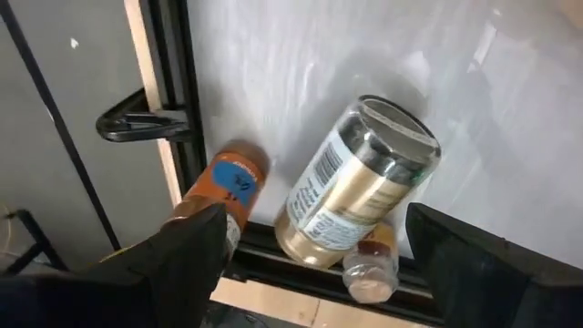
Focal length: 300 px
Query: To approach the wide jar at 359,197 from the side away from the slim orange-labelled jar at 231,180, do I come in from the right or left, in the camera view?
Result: right
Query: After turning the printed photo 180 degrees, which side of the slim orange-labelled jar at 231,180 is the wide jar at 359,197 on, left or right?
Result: left
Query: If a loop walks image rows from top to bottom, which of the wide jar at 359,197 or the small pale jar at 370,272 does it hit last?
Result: the small pale jar
